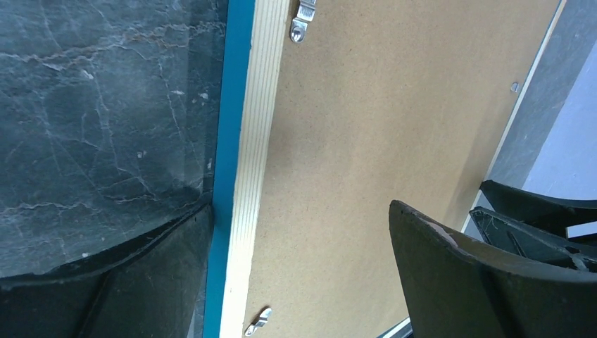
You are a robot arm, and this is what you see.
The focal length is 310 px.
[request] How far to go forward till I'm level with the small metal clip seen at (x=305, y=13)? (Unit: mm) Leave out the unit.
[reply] 57
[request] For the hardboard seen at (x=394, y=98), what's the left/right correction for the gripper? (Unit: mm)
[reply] 62 right
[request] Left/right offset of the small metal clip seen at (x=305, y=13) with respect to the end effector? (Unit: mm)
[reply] 3 right
